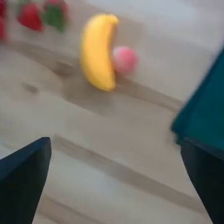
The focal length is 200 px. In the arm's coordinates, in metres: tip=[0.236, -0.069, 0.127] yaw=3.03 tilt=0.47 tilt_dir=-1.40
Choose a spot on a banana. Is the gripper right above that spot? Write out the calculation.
Banana: at (98, 43)
Spot straight below the gripper: (127, 136)
Offset right in the picture: about -0.033 m
Offset up in the picture: about 0.109 m
Picture right, in the arm's axes = (cos(yaw), sin(yaw)) = (cos(3.03), sin(3.03)) = (-0.994, 0.111)
Picture up, in the arm's axes = (-sin(yaw), cos(yaw)) = (-0.111, -0.994)
Move = offset right * picture right + offset up * picture up = -0.033 * (-0.994, 0.111) + 0.109 * (-0.111, -0.994) = (0.021, -0.112) m
New position = tip + move = (0.236, -0.069) + (0.021, -0.112) = (0.257, -0.181) m
Length of the move = sqrt(0.021^2 + (-0.112)^2) = 0.114 m
Lined up (within 0.02 m)? 0.114 >= 0.02, so no
